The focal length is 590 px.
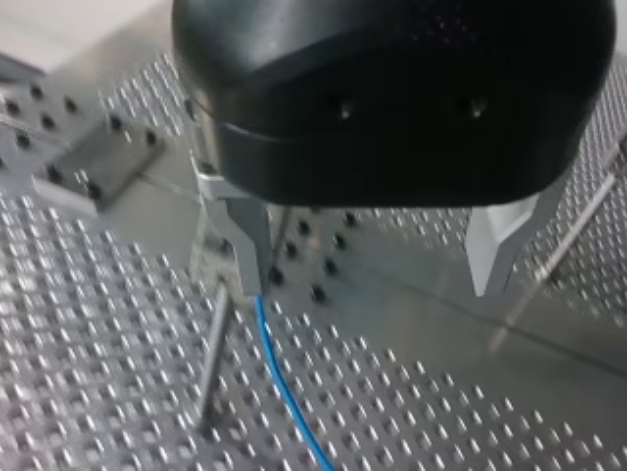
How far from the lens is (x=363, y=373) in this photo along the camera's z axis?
36.7 centimetres

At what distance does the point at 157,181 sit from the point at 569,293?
0.34m

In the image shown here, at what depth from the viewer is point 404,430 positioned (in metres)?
0.34

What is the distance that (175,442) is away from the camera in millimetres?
307

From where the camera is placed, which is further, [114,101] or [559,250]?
[114,101]

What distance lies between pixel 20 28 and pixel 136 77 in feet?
5.12

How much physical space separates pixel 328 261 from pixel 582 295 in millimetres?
216

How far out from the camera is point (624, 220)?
0.58 m

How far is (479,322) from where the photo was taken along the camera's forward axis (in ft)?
1.40

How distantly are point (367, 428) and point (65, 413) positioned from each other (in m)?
0.16

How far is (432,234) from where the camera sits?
1.609ft

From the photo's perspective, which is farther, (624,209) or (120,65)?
(624,209)

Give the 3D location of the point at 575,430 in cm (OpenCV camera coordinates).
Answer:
(16.7, 12.5, 37.5)

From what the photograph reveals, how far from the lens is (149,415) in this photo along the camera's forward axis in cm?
31.5

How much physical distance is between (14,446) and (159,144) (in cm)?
26.0

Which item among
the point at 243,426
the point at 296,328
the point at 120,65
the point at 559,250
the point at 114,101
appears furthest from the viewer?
the point at 120,65

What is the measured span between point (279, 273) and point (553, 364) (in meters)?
0.20

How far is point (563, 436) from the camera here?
370 mm

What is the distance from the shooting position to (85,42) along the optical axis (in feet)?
5.92

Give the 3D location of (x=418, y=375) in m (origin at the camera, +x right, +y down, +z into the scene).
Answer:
(0.067, 0.090, 0.377)

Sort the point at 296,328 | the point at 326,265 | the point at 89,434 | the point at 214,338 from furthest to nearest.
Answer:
the point at 326,265, the point at 296,328, the point at 89,434, the point at 214,338

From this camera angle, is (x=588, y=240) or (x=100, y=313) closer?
(x=100, y=313)

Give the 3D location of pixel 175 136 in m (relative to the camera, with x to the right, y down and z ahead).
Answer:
(-0.114, -0.082, 0.500)
